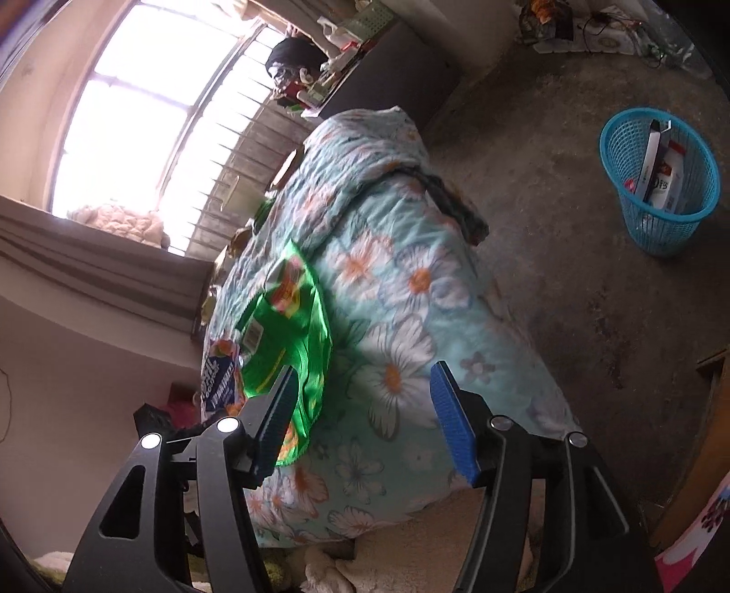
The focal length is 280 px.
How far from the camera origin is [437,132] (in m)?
0.95

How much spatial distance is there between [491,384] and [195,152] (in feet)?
8.35

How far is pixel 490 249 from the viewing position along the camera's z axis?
0.68m

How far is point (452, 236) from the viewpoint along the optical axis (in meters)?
0.20

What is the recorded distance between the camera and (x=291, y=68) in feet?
3.43

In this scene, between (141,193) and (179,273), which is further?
(141,193)

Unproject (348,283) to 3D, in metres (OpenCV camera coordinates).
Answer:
(-0.011, -0.014, 0.224)

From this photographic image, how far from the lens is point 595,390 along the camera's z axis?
1.283 feet

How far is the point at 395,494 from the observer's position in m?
0.15

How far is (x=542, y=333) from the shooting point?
1.714 feet

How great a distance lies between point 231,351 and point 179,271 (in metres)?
1.38

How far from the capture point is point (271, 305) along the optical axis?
0.28 metres

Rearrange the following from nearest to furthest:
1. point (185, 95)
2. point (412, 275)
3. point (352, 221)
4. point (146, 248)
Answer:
point (412, 275), point (352, 221), point (146, 248), point (185, 95)

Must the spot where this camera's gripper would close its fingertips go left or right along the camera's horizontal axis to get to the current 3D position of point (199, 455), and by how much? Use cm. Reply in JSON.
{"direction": "left", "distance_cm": 4.6}

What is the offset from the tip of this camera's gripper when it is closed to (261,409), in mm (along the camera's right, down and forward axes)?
(-35, 0, -44)

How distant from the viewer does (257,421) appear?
8.0cm

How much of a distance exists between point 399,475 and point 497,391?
0.255 ft

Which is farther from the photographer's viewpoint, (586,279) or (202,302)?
(202,302)

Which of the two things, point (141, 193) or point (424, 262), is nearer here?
point (424, 262)

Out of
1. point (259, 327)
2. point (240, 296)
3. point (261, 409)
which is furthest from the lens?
point (240, 296)

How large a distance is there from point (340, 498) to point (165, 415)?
1.197 ft

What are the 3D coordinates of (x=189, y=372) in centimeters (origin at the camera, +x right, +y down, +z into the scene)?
(-97.6, 39.9, 133.0)

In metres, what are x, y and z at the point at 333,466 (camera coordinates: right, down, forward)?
(-0.021, 0.120, 0.179)

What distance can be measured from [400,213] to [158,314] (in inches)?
66.13

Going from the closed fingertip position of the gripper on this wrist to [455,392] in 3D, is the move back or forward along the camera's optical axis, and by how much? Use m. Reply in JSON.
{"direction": "back", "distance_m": 0.039}

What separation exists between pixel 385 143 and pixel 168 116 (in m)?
2.48

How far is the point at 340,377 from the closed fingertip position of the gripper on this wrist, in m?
0.07
